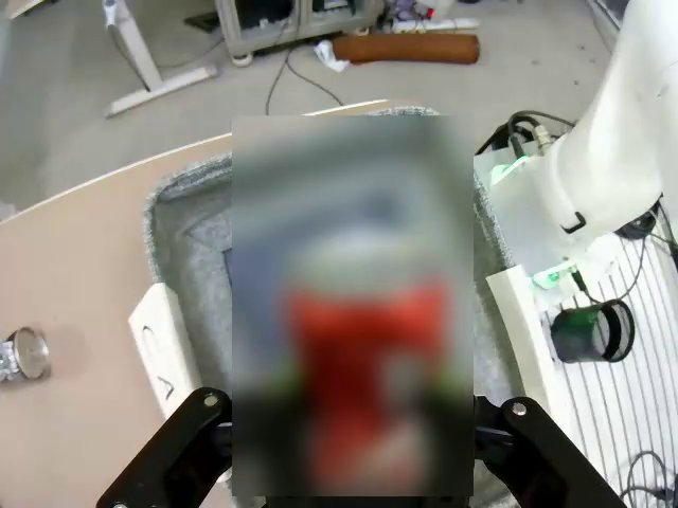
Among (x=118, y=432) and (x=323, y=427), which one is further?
(x=118, y=432)

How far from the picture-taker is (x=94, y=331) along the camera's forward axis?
0.309 metres

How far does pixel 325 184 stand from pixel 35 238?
0.384 metres

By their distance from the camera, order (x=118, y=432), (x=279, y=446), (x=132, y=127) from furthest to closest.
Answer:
(x=132, y=127), (x=118, y=432), (x=279, y=446)

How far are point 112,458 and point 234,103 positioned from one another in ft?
4.394

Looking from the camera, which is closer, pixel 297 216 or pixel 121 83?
pixel 297 216

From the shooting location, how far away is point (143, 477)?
73 millimetres

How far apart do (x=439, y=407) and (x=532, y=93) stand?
67.98 inches

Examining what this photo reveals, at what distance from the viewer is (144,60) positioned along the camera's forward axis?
1.170m

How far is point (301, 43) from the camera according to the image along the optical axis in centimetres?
138.5

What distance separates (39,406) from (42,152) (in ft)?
4.616

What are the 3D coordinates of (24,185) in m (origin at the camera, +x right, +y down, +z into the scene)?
(-1.203, -0.302, 1.153)

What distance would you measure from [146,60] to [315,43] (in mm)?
667

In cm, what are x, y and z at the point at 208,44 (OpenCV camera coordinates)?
(-52.5, -93.2, 141.0)

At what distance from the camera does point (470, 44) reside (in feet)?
4.360

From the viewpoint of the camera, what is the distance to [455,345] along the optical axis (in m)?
0.097

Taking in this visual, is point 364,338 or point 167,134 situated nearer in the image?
point 364,338

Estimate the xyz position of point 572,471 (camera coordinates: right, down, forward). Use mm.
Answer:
(58, 51, 70)

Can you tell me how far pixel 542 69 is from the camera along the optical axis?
57.75 inches

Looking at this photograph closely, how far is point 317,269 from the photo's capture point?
0.333 feet

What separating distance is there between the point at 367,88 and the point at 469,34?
0.666m

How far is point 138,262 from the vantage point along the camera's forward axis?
338 mm

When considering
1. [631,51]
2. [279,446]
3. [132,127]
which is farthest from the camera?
[132,127]
